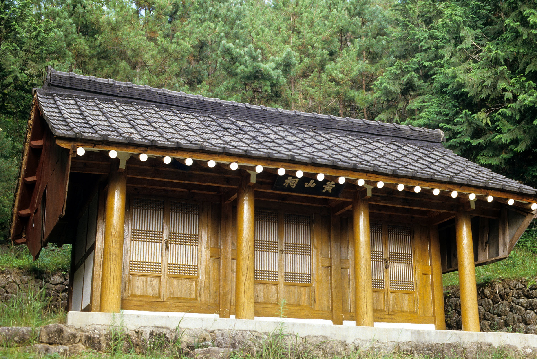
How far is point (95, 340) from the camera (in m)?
6.301
